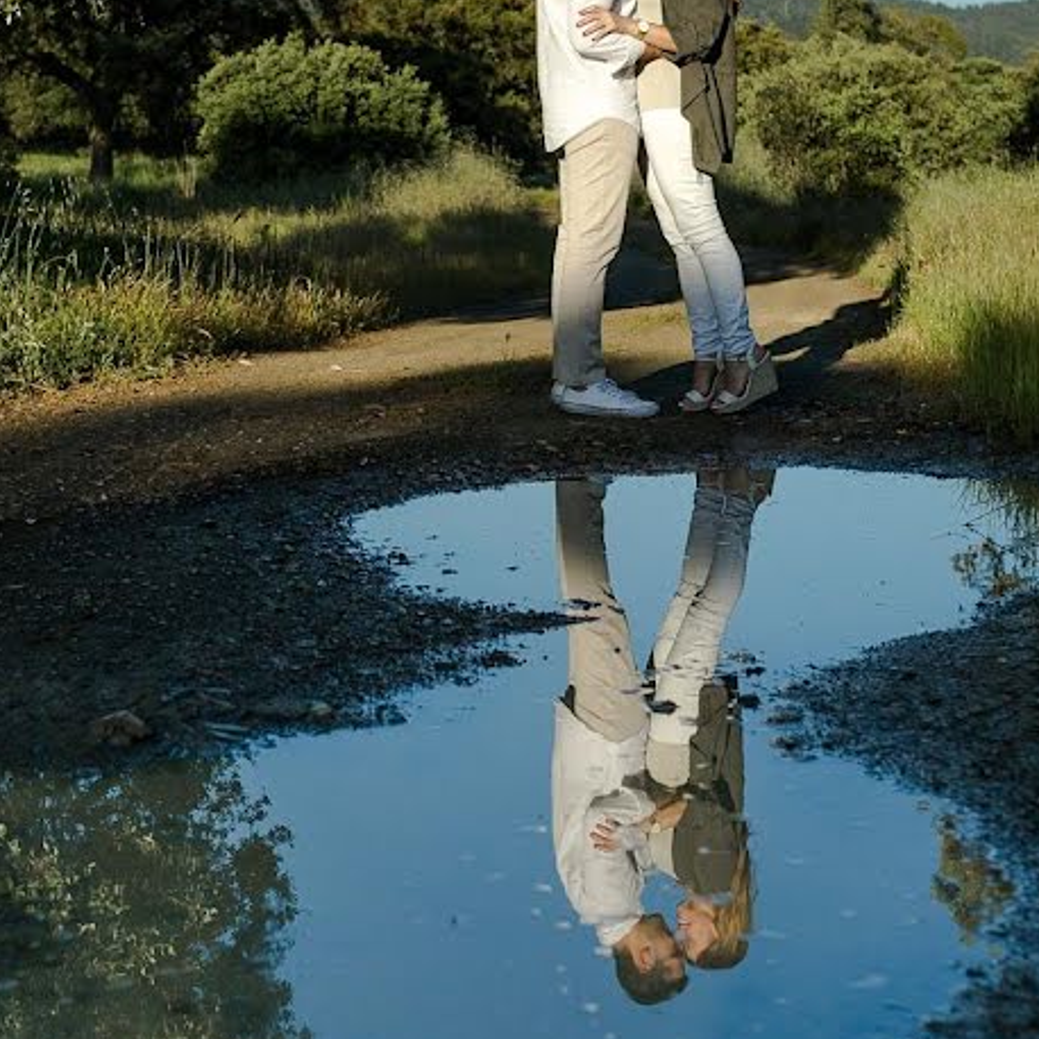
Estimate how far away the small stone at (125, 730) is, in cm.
410.2
